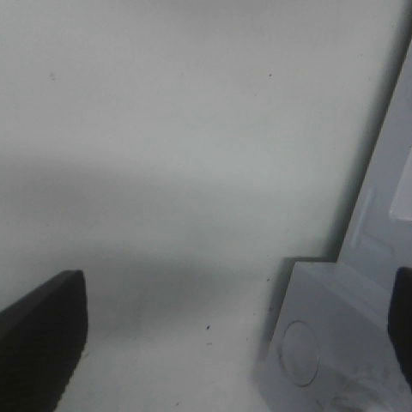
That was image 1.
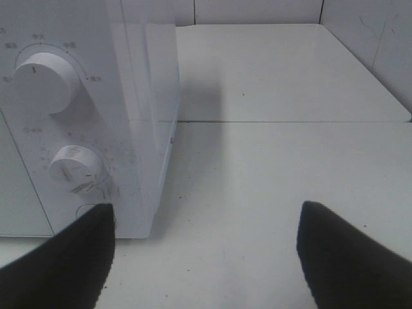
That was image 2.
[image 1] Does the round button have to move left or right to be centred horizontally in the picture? left
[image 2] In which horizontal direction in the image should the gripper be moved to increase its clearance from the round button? right
